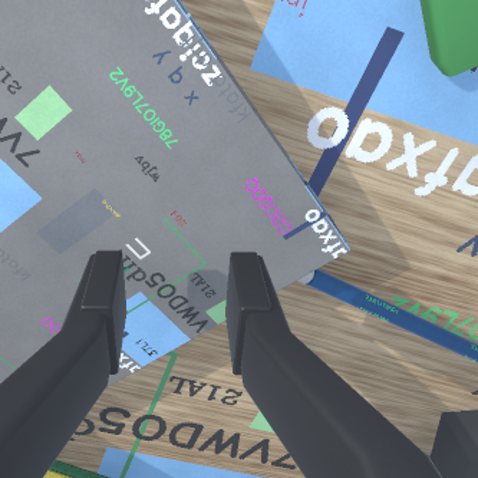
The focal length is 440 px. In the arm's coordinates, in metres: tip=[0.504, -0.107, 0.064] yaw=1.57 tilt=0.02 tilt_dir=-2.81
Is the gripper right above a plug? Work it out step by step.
Plug: pixel (460, 19)
Where the gripper would land: (176, 248)
Gap right in the image ≈ 0.080 m
Gap up in the image ≈ 0.070 m
Image right, in the arm's axes = (cos(yaw), sin(yaw)) = (cos(1.57), sin(1.57)) = (0.001, 1.000)
Image up, in the arm's axes = (-sin(yaw), cos(yaw)) = (-1.000, 0.001)
Move = gap right × image right + gap up × image up = 0.080 × (0.001, 1.000) + 0.070 × (-1.000, 0.001) = (-0.070, 0.080) m
Goal = tip + move = (0.504, -0.107) + (-0.070, 0.080) = (0.434, -0.027) m
Distance to move = √((-0.070)² + 0.080²) = 0.106 m
Lined up (within 0.02 m)? 0.106 ≥ 0.02, so no
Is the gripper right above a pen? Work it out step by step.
Pen: pixel (411, 322)
Where the gripper would land: (176, 248)
Gap right in the image ≈ 0.100 m
Gap up in the image ≈ -0.047 m
Image right, in the arm's axes = (cos(yaw), sin(yaw)) = (cos(1.57), sin(1.57)) = (0.001, 1.000)
Image up, in the arm's axes = (-sin(yaw), cos(yaw)) = (-1.000, 0.001)
Move = gap right × image right + gap up × image up = 0.100 × (0.001, 1.000) + (-0.047) × (-1.000, 0.001) = (0.047, 0.100) m
Goal = tip + move = (0.504, -0.107) + (0.047, 0.100) = (0.551, -0.007) m
Distance to move = √(0.047² + 0.100²) = 0.110 m
Lined up (within 0.02 m)? 0.110 ≥ 0.02, so no
